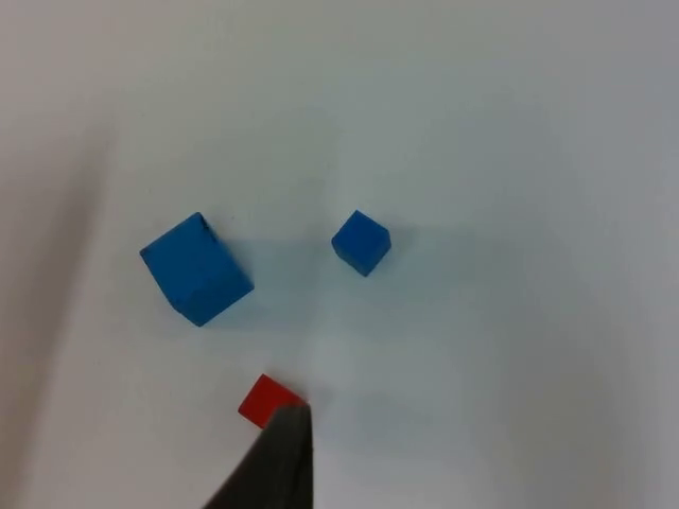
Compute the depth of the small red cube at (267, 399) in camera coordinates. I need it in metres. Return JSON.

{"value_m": 0.405}

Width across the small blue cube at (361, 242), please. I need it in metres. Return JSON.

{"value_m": 0.036}

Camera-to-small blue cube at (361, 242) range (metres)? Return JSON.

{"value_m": 0.433}

